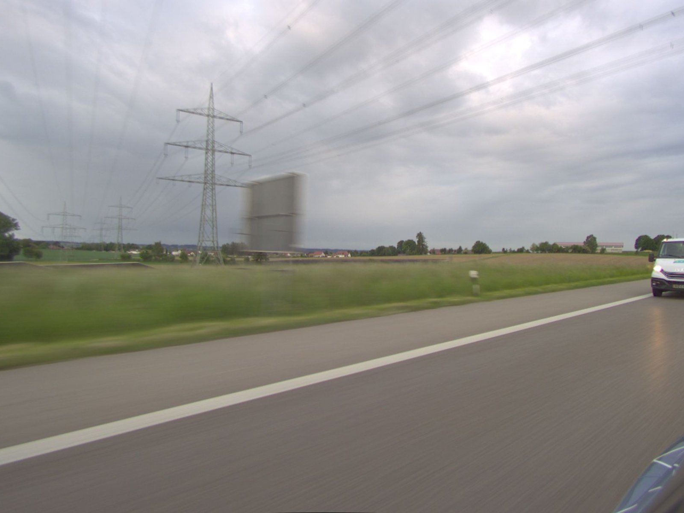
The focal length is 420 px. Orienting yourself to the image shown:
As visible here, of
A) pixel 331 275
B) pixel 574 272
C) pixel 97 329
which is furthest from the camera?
pixel 574 272

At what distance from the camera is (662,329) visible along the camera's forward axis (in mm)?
8711

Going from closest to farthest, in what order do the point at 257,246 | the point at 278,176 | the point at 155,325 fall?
the point at 155,325 < the point at 278,176 < the point at 257,246

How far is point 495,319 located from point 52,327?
925 cm

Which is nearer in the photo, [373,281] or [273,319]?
[273,319]

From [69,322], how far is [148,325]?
144 centimetres

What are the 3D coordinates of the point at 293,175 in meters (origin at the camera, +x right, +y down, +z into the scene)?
(-1.29, -2.07, 11.17)

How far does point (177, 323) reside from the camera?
923 cm

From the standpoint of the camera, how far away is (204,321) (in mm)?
9386

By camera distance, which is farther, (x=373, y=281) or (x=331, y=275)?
(x=373, y=281)

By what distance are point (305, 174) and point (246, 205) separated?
2.92 metres

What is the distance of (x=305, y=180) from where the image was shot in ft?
35.3

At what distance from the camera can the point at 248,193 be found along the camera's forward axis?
13058 mm

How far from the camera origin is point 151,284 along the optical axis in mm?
10659

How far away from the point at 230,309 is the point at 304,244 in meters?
2.36

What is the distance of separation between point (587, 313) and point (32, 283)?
13.0 m

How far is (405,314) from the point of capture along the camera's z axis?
429 inches

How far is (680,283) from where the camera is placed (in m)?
15.5

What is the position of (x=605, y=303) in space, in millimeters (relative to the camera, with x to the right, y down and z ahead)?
(8130, 1397, 13443)

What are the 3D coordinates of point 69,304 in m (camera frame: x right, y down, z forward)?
(-6.21, 1.05, 9.46)

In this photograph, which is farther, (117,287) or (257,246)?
(257,246)

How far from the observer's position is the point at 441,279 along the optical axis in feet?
57.8

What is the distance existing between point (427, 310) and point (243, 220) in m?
5.82
